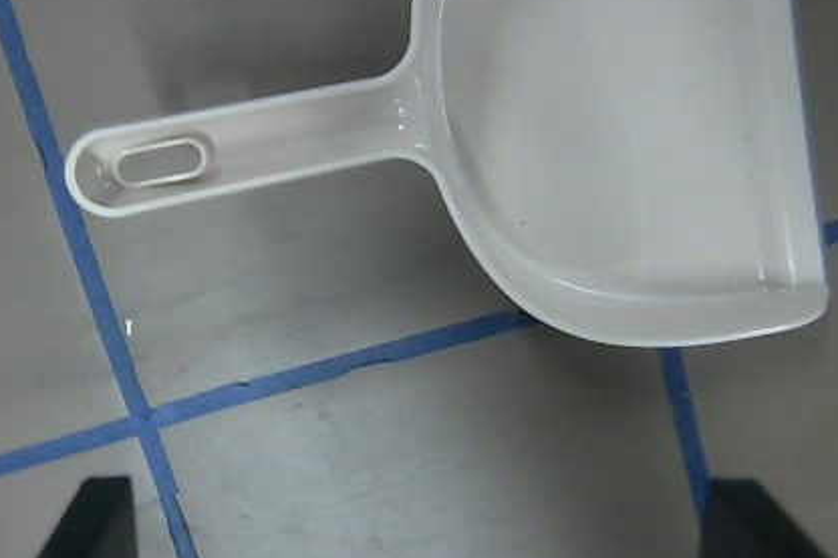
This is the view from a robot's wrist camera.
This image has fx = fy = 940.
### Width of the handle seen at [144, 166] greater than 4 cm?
nope

